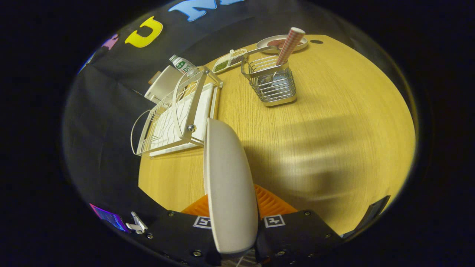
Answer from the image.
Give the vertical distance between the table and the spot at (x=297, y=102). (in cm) approximately 0.0 cm
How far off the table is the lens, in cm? approximately 18.9 cm
